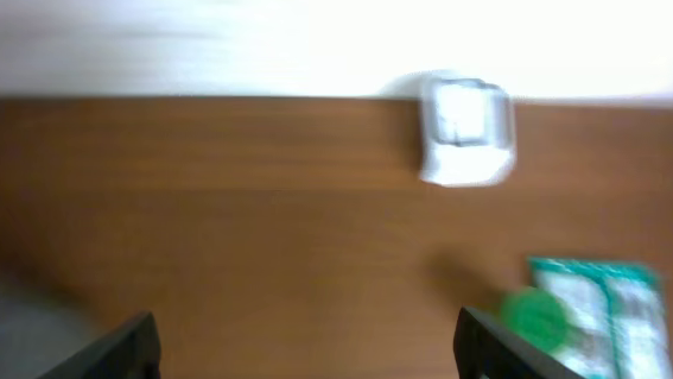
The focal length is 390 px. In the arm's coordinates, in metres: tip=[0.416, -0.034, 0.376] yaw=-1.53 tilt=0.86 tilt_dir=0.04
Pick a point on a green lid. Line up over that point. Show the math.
Green lid: at (534, 317)
Spot straight below the gripper: (306, 354)
Error right in the image ≈ 0.232 m
Error up in the image ≈ 0.035 m
Image right, in the arm's axes = (cos(yaw), sin(yaw)) = (cos(-1.53), sin(-1.53)) = (0.041, -0.999)
Image up, in the arm's axes = (-sin(yaw), cos(yaw)) = (0.999, 0.041)
Move = error right × image right + error up × image up = 0.232 × (0.041, -0.999) + 0.035 × (0.999, 0.041) = (0.044, -0.230) m
Target = tip + move = (0.416, -0.034) + (0.044, -0.230) = (0.460, -0.264) m
Distance to move = √(0.044² + (-0.230)²) = 0.234 m
Already lined up (within 0.02 m)? 0.234 ≥ 0.02, so no
